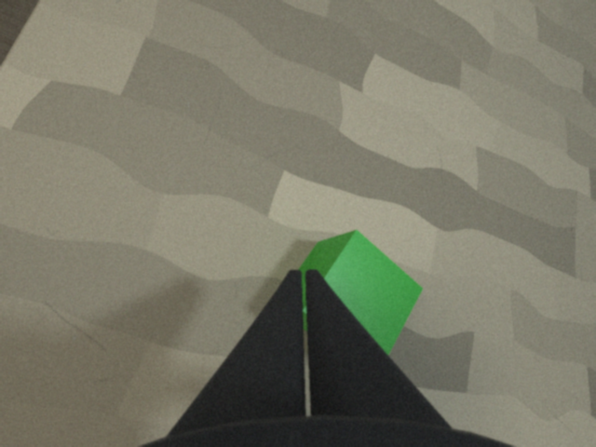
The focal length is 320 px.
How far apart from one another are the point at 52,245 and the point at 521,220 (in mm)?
323

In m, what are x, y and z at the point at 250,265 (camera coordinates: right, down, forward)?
(-0.027, 0.024, 0.184)

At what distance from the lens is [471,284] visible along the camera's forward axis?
238 millimetres

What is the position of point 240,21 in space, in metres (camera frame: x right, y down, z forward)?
(-0.037, -0.131, 0.210)

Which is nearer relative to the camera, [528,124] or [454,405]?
[454,405]

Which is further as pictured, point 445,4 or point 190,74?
point 445,4

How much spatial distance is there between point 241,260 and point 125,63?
12.7cm

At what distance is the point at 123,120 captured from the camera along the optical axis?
17.4 centimetres

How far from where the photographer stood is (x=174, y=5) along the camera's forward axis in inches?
7.72

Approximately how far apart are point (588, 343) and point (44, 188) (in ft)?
1.310

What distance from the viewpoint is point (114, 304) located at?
158mm

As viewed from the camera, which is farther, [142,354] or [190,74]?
[190,74]

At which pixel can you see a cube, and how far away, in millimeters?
(365, 284), 154 millimeters

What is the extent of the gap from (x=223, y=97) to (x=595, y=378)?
0.361 metres

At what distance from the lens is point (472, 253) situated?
0.244 meters

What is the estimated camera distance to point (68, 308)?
0.495ft

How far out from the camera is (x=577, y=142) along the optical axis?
0.317 metres

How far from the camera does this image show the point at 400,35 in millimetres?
259
